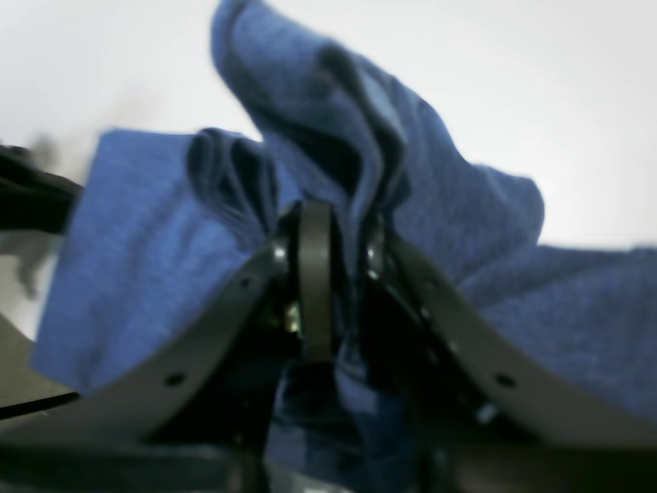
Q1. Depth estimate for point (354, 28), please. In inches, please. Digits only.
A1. 8.4

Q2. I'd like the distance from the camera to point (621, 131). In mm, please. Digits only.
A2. 157

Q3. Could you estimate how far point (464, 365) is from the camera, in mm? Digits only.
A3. 58

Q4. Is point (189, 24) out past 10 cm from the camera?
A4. yep

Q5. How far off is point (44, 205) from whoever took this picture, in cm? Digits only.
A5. 28.2

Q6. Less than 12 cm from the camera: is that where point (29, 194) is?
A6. nope

